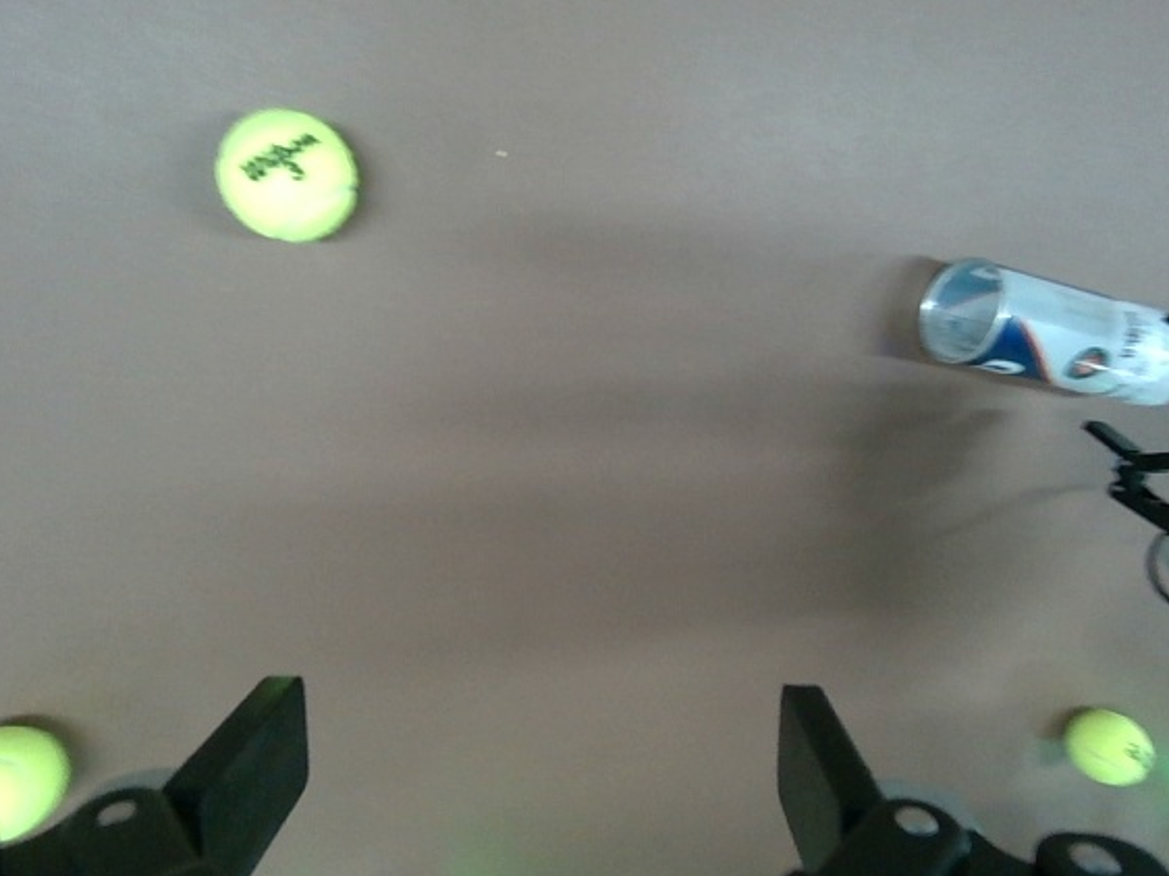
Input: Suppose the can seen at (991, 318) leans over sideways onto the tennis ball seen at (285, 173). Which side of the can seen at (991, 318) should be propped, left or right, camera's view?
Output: Left.
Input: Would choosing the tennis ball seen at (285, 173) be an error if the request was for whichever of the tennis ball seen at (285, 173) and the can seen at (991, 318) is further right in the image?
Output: Yes.
